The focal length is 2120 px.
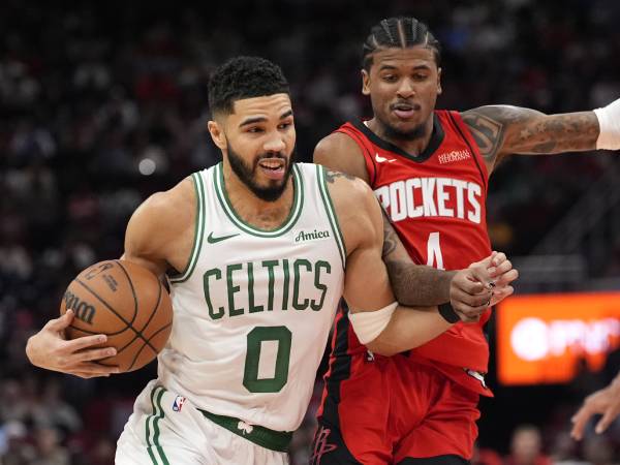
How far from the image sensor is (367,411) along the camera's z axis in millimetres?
8648

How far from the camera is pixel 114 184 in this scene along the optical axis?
26.9 meters

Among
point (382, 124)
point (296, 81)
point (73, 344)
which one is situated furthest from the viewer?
point (296, 81)

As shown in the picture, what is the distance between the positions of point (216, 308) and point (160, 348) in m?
0.26

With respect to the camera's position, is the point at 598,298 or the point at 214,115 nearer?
the point at 214,115

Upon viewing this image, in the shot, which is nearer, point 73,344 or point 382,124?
point 73,344

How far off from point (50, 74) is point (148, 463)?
77.1 feet

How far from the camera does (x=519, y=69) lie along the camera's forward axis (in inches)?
1262

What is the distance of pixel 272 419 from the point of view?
8.23 m

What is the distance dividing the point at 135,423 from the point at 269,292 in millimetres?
775

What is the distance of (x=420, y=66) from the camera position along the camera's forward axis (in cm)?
885

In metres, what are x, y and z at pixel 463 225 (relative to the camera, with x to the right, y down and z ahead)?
(0.65, -0.03, 9.01)

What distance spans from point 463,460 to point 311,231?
1.19 m

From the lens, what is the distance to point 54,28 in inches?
1302

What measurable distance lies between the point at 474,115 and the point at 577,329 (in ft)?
42.9

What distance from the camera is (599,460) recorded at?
19094mm

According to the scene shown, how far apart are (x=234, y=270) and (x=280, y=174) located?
1.34 ft

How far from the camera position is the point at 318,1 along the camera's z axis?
1462 inches

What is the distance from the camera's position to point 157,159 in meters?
27.7

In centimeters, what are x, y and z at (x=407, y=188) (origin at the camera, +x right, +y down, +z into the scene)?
(41, -19, 895)

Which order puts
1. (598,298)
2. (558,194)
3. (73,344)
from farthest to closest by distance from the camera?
(558,194) → (598,298) → (73,344)

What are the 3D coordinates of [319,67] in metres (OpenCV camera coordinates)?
(0.15, -2.59, 33.37)

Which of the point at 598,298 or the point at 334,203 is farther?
the point at 598,298
